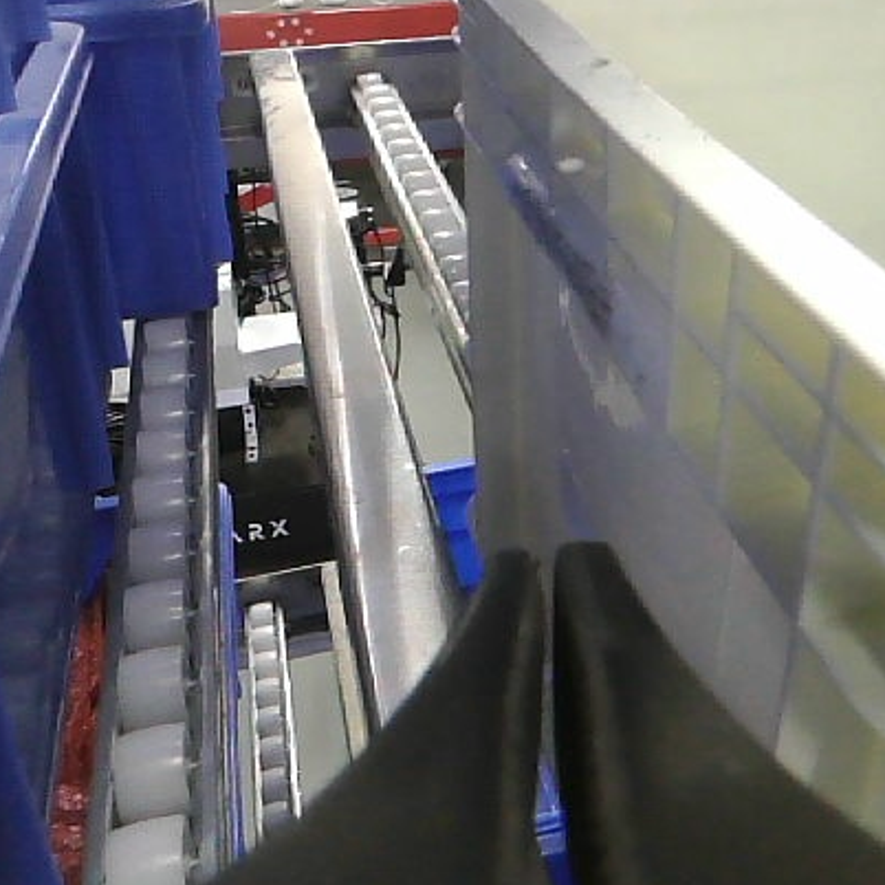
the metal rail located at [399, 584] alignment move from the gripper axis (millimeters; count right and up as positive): [-47, -136]
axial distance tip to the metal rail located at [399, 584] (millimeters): 210
